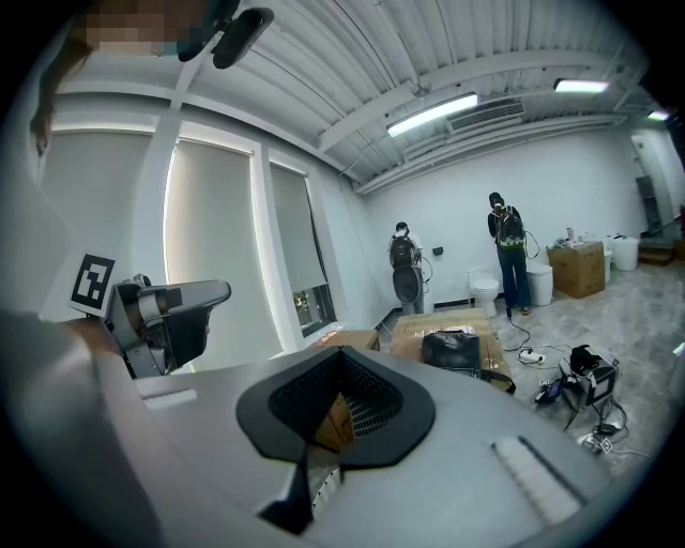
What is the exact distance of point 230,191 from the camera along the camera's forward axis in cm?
119.0

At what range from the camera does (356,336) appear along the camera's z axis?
1159mm

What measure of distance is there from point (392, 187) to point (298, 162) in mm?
1788

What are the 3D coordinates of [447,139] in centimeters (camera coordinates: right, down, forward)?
(150.2, -185.4, 169.3)

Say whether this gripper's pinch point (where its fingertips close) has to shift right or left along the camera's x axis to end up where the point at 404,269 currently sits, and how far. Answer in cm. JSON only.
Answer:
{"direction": "right", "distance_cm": 70.2}

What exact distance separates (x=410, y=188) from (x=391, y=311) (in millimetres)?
2270

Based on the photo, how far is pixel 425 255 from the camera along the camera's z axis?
2.571 m

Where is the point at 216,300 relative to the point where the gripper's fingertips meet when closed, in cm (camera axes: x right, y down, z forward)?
(-13.5, -1.8, 4.5)

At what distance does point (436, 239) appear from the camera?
2436 millimetres

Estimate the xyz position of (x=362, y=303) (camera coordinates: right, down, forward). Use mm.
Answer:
(263, 479, 2181)

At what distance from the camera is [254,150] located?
133.5 cm

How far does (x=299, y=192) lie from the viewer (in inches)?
74.15

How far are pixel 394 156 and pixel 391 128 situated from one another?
1075mm

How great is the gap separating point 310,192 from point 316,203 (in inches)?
7.98

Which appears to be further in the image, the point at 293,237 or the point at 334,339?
the point at 293,237

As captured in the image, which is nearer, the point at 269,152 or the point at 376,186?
the point at 269,152

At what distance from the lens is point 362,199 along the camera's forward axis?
295.3 centimetres

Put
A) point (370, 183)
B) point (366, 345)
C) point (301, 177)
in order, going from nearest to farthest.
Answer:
point (366, 345)
point (301, 177)
point (370, 183)

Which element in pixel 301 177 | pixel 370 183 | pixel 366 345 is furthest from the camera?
pixel 370 183

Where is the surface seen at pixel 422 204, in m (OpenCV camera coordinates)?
(1.350, -1.091, 2.489)

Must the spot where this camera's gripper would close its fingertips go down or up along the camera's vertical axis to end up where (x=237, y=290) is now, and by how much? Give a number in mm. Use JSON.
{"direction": "down", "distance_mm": 120}

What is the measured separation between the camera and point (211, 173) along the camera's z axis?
1046 millimetres

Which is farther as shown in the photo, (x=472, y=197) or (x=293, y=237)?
(x=472, y=197)

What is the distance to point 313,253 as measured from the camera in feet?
6.267

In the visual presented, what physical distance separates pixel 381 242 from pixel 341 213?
1.099 metres

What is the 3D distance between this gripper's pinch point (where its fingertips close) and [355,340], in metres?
1.095

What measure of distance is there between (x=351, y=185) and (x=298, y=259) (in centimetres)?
184.2
